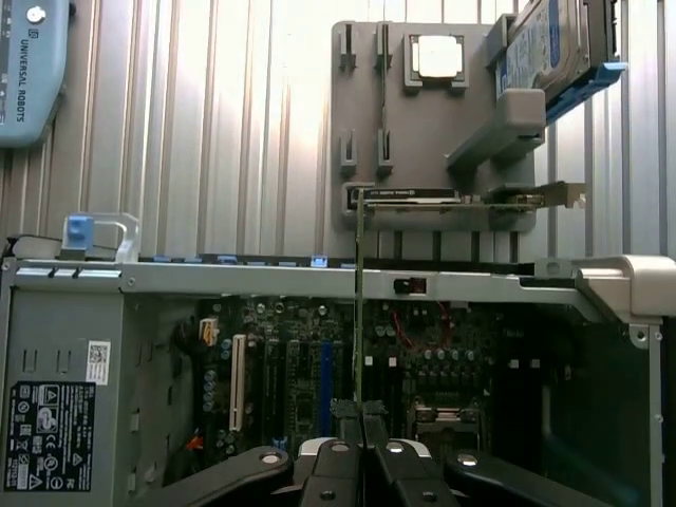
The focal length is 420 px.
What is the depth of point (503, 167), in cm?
42.2
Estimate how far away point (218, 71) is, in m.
0.43
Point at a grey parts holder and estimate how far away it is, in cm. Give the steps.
Location: (418, 121)
Edge pixels: (436, 229), (439, 24)
Apparent span = sqrt((439 - 436)^2 + (229 - 24)^2) = 205 px
True span: about 21.6 cm
Distance = focal length * true span / apparent span = 420 * 21.6 / 205 = 44.3 cm
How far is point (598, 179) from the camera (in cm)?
43.2
